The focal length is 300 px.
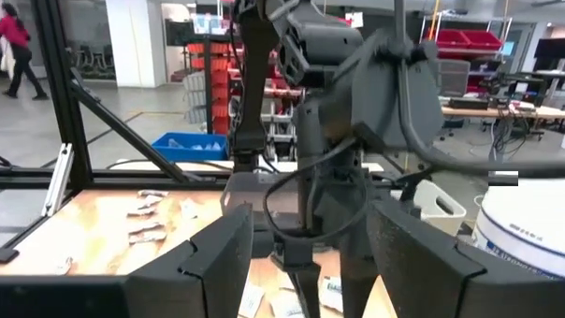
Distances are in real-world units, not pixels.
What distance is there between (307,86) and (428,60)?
9.1 cm

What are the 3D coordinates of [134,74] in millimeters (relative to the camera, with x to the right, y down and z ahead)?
(-2453, -1400, 4978)

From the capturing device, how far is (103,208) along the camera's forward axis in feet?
1.966

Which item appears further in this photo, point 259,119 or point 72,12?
point 72,12

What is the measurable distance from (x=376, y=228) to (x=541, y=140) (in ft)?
15.226

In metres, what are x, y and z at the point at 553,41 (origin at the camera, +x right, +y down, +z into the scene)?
(3.592, -1.557, 4.032)

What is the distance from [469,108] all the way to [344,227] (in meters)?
2.634

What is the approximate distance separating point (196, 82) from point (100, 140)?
5.047 feet

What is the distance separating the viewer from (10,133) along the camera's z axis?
3292 millimetres

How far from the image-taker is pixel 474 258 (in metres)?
0.064

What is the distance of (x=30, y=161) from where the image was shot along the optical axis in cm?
266.9

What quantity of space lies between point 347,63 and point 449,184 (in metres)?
3.036

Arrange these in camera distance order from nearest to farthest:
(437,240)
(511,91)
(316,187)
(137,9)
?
(437,240), (316,187), (511,91), (137,9)

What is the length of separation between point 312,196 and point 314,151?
0.038 meters

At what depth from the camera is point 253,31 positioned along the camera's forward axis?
47.4 centimetres

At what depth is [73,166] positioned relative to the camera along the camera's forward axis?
25.09 inches

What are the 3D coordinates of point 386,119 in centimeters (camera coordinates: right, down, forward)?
(6.3, -2.4, 18.3)

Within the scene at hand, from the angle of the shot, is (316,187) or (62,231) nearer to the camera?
(316,187)

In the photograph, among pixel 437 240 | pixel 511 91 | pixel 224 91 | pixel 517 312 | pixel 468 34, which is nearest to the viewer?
pixel 517 312

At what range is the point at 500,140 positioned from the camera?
8.396 feet

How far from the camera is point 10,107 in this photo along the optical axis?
4230 millimetres

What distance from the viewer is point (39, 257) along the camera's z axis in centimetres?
45.3
